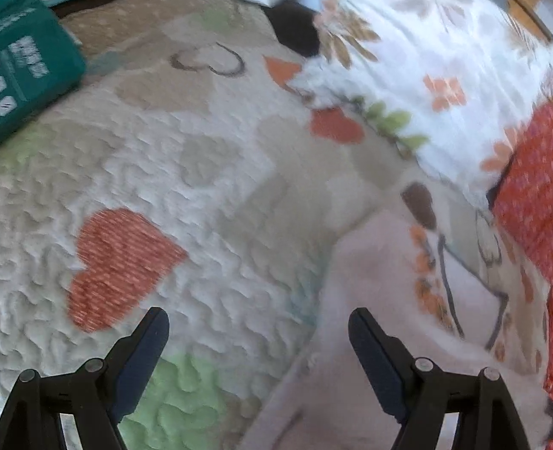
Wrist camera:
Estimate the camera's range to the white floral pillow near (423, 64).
30.3 cm.

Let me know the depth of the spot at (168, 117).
23.5 cm.

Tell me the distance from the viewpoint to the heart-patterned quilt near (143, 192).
18.9 cm.

